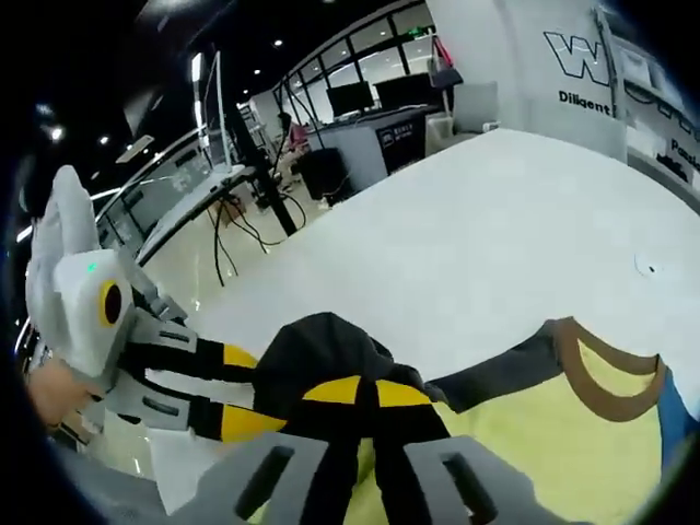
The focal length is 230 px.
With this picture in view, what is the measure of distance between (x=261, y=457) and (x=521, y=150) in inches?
26.56

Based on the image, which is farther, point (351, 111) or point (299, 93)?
point (299, 93)

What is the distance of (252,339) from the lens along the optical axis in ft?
0.728

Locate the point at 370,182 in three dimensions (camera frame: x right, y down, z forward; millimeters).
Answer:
(76, -841, 2000)

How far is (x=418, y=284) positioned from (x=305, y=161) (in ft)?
8.098

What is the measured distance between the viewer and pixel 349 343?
14.2 centimetres

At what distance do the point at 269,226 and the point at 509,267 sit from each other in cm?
260.1

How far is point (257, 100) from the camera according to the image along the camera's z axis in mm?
4067

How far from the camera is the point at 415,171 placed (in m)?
0.428

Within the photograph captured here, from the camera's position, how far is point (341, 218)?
356mm

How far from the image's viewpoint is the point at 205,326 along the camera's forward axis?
0.262 metres

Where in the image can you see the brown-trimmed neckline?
(607, 383)

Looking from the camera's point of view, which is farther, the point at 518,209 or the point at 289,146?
the point at 289,146

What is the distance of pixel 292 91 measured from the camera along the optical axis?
158.48 inches

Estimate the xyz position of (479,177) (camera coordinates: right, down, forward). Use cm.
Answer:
(20.6, -16.9, 34.2)

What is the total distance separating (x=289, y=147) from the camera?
2631mm

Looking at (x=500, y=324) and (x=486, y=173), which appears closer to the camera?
(x=500, y=324)

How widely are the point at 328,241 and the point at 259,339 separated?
16.2cm
